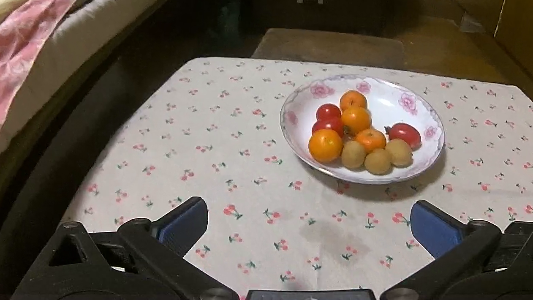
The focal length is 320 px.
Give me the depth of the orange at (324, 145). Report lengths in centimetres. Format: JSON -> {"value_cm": 31.2}
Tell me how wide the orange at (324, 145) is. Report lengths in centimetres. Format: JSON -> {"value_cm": 3.4}
